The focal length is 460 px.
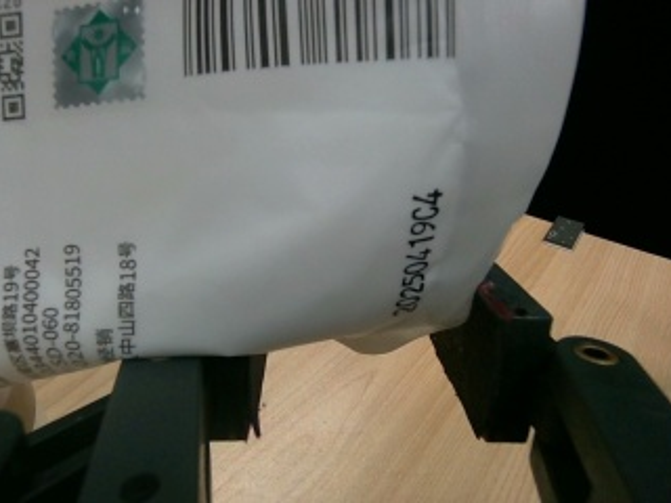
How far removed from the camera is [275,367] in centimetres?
23.5

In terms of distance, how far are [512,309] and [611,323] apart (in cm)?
25.0

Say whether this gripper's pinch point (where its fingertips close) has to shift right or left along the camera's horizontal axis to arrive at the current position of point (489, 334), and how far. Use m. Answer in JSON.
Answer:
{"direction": "right", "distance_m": 0.023}

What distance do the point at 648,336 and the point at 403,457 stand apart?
17.5 cm

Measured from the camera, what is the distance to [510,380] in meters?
0.07

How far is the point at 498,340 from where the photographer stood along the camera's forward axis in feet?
0.24

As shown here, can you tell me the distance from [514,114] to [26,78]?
6.3 cm

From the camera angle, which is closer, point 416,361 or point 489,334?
point 489,334

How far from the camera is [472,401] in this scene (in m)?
0.08

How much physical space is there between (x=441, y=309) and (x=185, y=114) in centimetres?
4.6

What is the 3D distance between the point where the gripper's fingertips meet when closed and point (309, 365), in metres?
0.14

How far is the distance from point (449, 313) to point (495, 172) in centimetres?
2.3

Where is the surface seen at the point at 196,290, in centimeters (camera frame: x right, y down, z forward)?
(-1.9, 0.5, 6.0)

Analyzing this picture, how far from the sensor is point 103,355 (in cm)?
6.2

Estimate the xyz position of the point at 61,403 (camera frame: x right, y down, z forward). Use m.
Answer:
(-0.130, 0.072, 0.207)

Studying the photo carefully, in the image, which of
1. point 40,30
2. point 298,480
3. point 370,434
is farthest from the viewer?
point 370,434

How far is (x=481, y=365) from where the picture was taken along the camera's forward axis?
0.258ft

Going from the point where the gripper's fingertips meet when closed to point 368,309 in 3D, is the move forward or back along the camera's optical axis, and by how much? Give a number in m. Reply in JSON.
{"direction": "back", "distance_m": 0.049}

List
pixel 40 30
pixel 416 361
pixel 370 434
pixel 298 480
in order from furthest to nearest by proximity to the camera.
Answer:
pixel 416 361, pixel 370 434, pixel 298 480, pixel 40 30

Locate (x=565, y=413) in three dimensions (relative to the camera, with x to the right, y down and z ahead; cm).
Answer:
(3.2, 2.3, 6.5)

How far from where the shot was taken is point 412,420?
0.704 feet

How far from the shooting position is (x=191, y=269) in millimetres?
60

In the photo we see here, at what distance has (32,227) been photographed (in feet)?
0.19

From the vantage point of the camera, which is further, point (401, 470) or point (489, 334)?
point (401, 470)

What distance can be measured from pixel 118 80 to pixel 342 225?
35 millimetres

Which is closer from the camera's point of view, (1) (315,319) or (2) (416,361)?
(1) (315,319)

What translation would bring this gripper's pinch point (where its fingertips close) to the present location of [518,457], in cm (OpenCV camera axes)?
(7.8, 8.3, 8.9)
